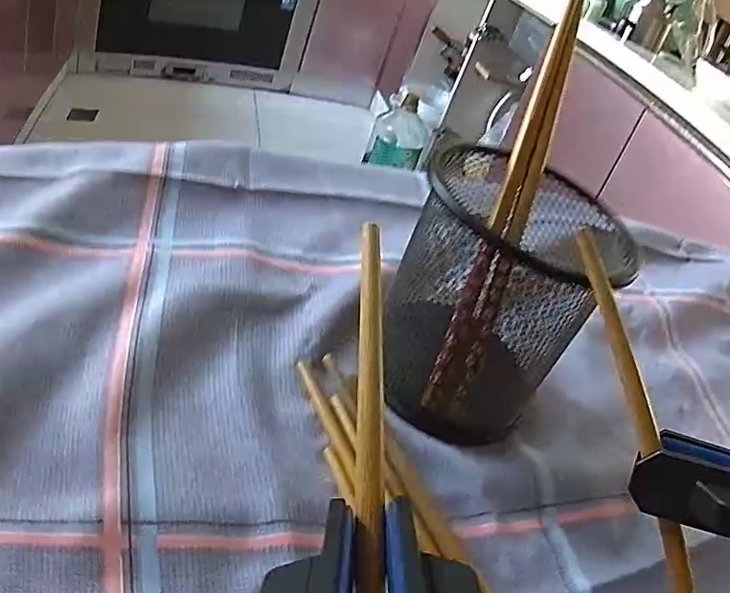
**Question:** What depth would a depth sensor at the camera report for the spot at pixel (x=698, y=498)? A rough figure will do. Answer in a sentence.
**Answer:** The camera is 0.13 m from the spot at pixel (x=698, y=498).

**Question:** Work out how far the spot at pixel (x=456, y=209) is from the camera's viewpoint. A rough figure will do. Answer in a sentence.
**Answer:** The camera is 0.19 m from the spot at pixel (x=456, y=209).

**Question:** Is the spot at pixel (x=423, y=467) nearer the camera than the spot at pixel (x=545, y=430), or is it the reverse? Answer in a sentence.
**Answer:** The spot at pixel (x=423, y=467) is closer to the camera.

**Question:** For my depth test, please say which of the spot at pixel (x=135, y=273) and the spot at pixel (x=715, y=188) is the farther object. Answer in a sentence.
**Answer:** The farther one is the spot at pixel (x=715, y=188).

**Question:** The spot at pixel (x=385, y=31) is less than 1 m from camera, true? (Y/N)
**Answer:** N

**Question:** Could you work out the distance between the spot at pixel (x=698, y=498) and the spot at pixel (x=545, y=430)? A rough figure will do. Tell me briefly.
**Answer:** approx 0.13 m

